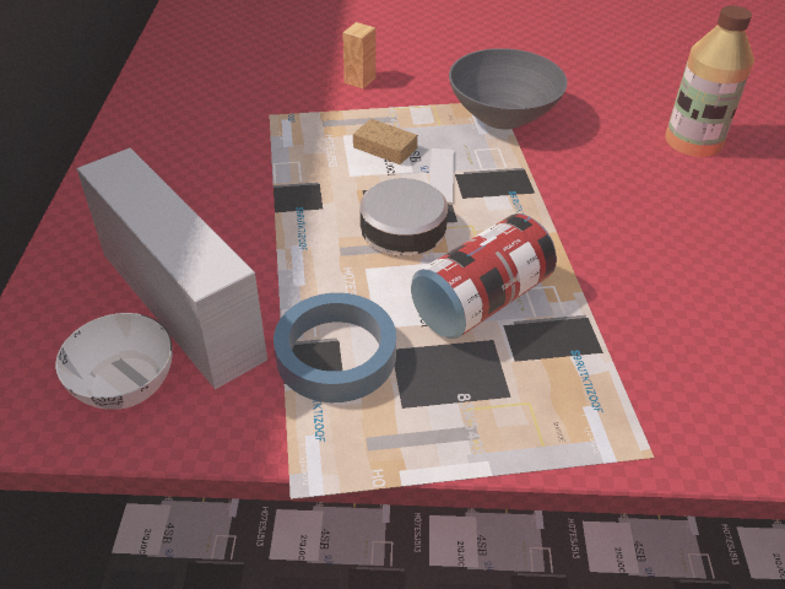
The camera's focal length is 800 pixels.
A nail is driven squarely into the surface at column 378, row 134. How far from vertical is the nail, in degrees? 1 degree.
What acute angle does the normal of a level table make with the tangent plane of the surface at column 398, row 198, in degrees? 90 degrees.
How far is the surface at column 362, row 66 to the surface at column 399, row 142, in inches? 6 in.
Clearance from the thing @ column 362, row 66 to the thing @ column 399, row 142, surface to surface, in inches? 4 in.
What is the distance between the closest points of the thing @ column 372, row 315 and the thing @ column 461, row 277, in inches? 1 in.
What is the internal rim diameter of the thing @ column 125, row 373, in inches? 3 in.
